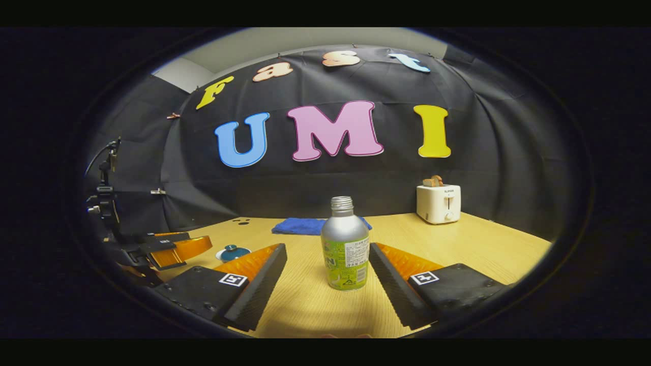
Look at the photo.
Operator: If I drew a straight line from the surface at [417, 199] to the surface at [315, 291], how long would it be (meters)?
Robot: Roughly 0.588 meters in a straight line.
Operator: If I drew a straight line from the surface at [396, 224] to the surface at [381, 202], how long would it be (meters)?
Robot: Roughly 0.145 meters in a straight line.
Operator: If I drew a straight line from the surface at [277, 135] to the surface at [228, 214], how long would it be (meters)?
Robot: Roughly 0.506 meters in a straight line.
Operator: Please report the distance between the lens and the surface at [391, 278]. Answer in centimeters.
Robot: About 8.8 centimeters from the camera.
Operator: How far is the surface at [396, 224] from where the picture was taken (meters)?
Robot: Roughly 0.545 meters from the viewpoint.
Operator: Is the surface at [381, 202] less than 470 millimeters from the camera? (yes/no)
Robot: No
